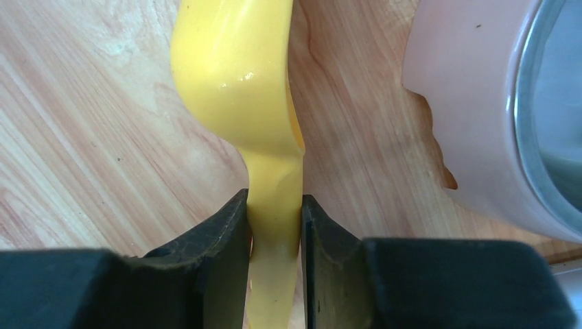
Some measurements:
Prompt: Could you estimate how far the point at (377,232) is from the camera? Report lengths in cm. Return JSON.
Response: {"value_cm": 16.6}

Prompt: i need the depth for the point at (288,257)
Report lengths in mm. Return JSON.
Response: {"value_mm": 126}

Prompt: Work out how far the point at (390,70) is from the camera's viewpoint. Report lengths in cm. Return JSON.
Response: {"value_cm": 14.1}

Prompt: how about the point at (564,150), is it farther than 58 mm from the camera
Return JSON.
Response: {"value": true}

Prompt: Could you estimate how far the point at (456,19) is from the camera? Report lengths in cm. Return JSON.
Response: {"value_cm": 11.3}

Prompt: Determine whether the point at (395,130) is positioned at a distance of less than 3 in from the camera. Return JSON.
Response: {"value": false}

